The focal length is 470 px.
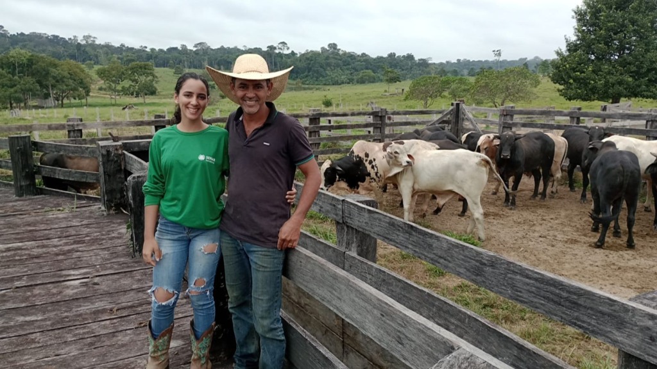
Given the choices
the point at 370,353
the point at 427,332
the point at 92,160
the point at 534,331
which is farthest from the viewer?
the point at 92,160

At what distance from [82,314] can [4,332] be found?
1.60 ft

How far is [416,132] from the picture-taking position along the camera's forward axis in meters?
12.4

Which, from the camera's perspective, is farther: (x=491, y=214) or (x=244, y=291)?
(x=491, y=214)

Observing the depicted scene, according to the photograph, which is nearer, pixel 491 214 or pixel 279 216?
pixel 279 216

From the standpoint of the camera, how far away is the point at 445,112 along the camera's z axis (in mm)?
15391

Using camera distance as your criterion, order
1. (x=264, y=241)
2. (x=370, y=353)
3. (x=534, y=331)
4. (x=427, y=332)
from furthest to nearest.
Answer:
(x=534, y=331)
(x=370, y=353)
(x=264, y=241)
(x=427, y=332)

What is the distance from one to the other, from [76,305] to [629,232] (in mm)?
7607

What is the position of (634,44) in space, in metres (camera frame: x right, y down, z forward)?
(19.78, -9.05, 30.38)

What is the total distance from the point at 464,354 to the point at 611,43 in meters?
36.5

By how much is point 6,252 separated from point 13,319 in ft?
5.45

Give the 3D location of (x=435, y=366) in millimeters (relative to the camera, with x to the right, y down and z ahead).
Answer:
(279, 475, 1229)

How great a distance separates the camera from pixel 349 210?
326cm

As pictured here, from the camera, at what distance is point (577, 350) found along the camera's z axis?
13.8ft

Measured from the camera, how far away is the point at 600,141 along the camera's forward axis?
9086 millimetres

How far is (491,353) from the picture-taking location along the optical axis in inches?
96.1

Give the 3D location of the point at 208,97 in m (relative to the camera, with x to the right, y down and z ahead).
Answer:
(-0.72, -0.52, 2.81)

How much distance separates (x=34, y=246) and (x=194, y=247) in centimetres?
333

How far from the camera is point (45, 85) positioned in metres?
61.3

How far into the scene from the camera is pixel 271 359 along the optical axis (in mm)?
2490

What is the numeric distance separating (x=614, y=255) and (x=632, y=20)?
30.4m

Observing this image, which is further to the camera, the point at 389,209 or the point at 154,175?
the point at 389,209

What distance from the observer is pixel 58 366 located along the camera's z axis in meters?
2.88
